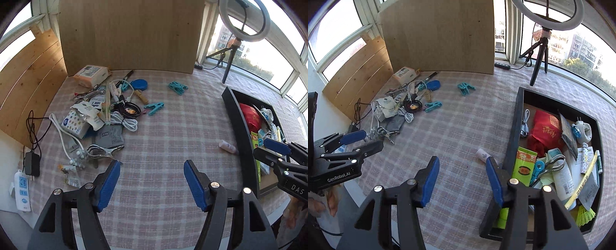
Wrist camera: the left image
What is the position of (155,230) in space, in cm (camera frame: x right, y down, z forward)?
(0.6, 19.6, 17.1)

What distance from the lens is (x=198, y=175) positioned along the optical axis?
3.30 inches

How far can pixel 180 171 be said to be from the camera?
234 mm

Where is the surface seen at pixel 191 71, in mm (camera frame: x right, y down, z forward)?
(155, -232, 409)

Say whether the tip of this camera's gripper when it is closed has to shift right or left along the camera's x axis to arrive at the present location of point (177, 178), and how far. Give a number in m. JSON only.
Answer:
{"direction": "right", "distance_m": 0.050}

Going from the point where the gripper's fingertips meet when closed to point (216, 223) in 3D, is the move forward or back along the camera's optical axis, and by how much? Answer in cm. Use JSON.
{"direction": "back", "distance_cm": 9.0}

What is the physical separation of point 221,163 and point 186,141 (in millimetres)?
105

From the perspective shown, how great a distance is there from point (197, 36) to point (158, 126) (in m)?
0.35

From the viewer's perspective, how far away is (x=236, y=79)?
17.94 inches

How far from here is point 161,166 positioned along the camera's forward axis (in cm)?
23.7

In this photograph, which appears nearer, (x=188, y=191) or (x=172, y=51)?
(x=188, y=191)

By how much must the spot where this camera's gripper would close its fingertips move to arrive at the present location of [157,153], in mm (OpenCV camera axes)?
(12, 14, 121)

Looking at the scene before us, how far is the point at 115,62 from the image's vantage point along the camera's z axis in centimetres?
37.9

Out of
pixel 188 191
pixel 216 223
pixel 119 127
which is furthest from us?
pixel 119 127

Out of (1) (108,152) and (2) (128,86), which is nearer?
(1) (108,152)

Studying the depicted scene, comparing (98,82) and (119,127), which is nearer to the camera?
(119,127)

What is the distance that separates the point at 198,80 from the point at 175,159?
313mm

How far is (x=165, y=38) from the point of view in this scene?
317 mm

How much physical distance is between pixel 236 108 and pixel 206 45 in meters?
0.33

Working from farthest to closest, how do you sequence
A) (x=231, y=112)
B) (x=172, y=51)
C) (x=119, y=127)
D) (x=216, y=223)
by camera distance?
(x=172, y=51), (x=231, y=112), (x=119, y=127), (x=216, y=223)

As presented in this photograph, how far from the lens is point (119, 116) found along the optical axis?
0.893 feet

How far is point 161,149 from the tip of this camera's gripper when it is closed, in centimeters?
12.7

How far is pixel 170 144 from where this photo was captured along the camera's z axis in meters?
0.26

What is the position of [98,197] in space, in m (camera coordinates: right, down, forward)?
(-0.035, 0.044, 0.063)

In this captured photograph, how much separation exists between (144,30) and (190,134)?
366 mm

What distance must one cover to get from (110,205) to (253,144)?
35.5 cm

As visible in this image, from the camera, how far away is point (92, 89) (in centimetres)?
32.3
